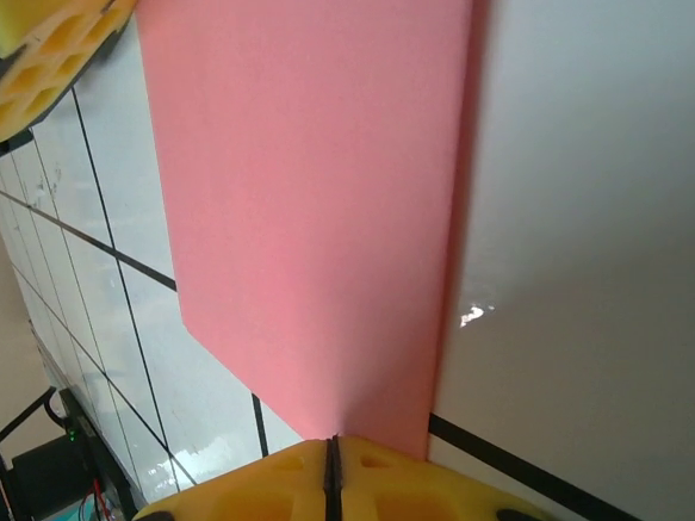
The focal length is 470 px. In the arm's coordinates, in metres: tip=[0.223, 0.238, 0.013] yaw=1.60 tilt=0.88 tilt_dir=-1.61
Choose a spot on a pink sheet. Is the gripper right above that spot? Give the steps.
Pink sheet: at (306, 113)
Spot straight below the gripper: (350, 452)
Gap right in the picture ≈ -0.008 m
Gap up in the picture ≈ 0.064 m
Picture right, in the arm's axes = (cos(yaw), sin(yaw)) = (cos(1.60), sin(1.60)) = (-0.029, 1.000)
Picture up, in the arm's axes = (-sin(yaw), cos(yaw)) = (-1.000, -0.029)
Move = gap right × picture right + gap up × picture up = -0.008 × (-0.029, 1.000) + 0.064 × (-1.000, -0.029) = (-0.064, -0.010) m
New position = tip + move = (0.223, 0.238) + (-0.064, -0.010) = (0.159, 0.228) m
Distance to move = √((-0.064)² + (-0.010)²) = 0.065 m
Lined up (within 0.02 m)? 0.065 ≥ 0.02, so no
